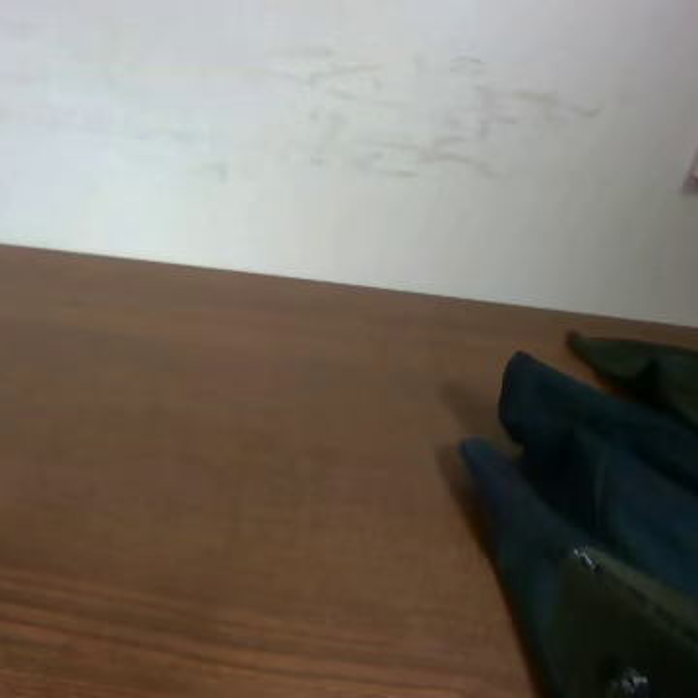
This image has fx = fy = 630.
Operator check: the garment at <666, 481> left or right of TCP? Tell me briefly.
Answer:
Right!
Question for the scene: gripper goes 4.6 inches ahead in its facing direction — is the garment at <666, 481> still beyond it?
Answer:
yep
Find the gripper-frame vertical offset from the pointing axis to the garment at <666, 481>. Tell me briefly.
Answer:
Go 5.2 inches down.
